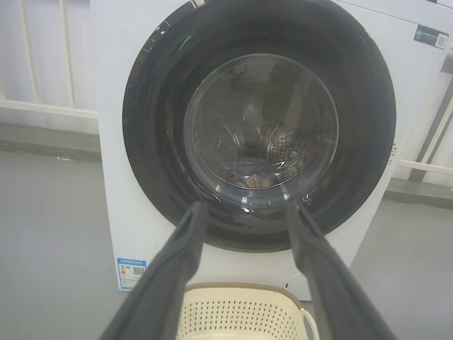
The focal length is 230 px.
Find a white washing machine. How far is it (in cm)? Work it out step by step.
Position in the image: (262, 91)
Edges: (101, 149), (400, 149)
Apparent size = 400 - 101 = 299 px
Actual size ≈ 58.3 cm
Depth = focal length * actual size / apparent size = 230 * 58.3 / 299 = 44.8 cm
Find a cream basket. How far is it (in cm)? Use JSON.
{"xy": [230, 310], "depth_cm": 50.9}
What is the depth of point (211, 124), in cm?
43.1
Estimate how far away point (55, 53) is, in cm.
99.6
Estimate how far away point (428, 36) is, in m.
0.386
